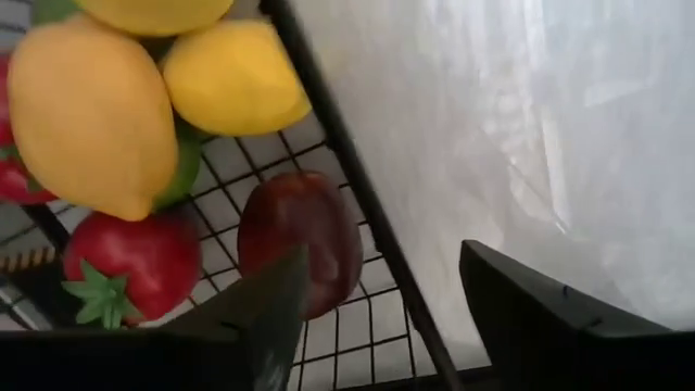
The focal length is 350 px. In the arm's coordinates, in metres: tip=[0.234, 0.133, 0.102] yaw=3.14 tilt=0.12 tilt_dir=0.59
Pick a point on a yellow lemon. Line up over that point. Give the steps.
Yellow lemon: at (218, 55)
Where the gripper would land: (390, 150)
Gap right in the image ≈ -0.074 m
Gap up in the image ≈ 0.055 m
Image right, in the arm's axes = (cos(yaw), sin(yaw)) = (cos(3.14), sin(3.14)) = (-1.000, 0.002)
Image up, in the arm's axes = (-sin(yaw), cos(yaw)) = (-0.002, -1.000)
Move = gap right · image right + gap up · image up = -0.074 · (-1.000, 0.002) + 0.055 · (-0.002, -1.000) = (0.074, -0.055) m
New position = tip + move = (0.234, 0.133) + (0.074, -0.055) = (0.308, 0.078) m
Distance to move = √(0.074² + (-0.055)²) = 0.092 m
Lined up to begin with (within 0.02 m)? 0.092 ≥ 0.02, so no
